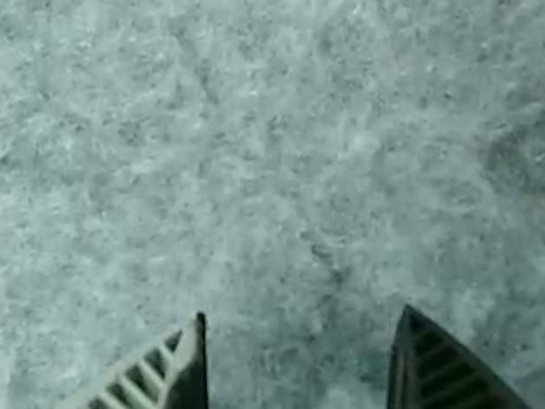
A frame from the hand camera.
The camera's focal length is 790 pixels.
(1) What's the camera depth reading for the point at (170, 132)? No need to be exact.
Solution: 15 cm
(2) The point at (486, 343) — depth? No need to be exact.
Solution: 14 cm
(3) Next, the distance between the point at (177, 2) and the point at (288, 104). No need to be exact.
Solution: 3 cm
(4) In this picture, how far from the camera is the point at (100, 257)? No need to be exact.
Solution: 15 cm
